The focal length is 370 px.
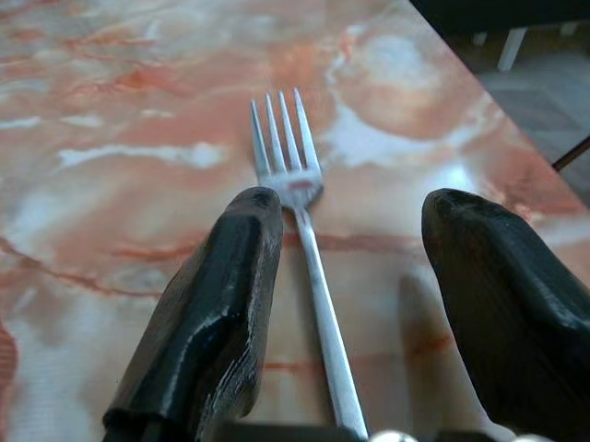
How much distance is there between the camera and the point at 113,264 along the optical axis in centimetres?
11.7

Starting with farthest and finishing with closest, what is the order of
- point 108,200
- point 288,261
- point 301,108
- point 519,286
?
point 301,108, point 108,200, point 288,261, point 519,286

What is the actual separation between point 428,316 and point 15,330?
11.4 cm

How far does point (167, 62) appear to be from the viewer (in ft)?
0.679

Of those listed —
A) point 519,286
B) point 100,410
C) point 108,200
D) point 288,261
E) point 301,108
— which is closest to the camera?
point 519,286

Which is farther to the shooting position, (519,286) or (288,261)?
(288,261)

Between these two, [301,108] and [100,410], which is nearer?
[100,410]

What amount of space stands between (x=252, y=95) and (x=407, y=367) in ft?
0.442

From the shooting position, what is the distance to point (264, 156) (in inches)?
5.64

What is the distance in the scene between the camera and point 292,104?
0.540 ft

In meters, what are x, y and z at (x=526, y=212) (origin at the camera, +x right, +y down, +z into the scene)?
(0.073, -0.001, 0.117)

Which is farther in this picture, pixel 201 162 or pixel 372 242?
pixel 201 162

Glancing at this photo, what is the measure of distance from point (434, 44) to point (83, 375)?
8.11 inches

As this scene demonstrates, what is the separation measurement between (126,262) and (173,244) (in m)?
0.015

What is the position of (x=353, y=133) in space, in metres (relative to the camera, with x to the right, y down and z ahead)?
(0.023, -0.033, 0.149)

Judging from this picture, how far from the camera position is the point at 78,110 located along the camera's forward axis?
18.2cm

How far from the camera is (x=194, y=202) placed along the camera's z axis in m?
0.132

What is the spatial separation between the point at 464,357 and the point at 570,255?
4.7 centimetres

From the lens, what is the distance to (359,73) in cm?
17.9

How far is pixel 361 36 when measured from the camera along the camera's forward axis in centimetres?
20.5

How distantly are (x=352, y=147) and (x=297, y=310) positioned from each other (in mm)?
70

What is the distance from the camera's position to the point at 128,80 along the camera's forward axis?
0.649 ft

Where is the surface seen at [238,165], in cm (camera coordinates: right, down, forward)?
(-2.2, -2.0, 14.2)
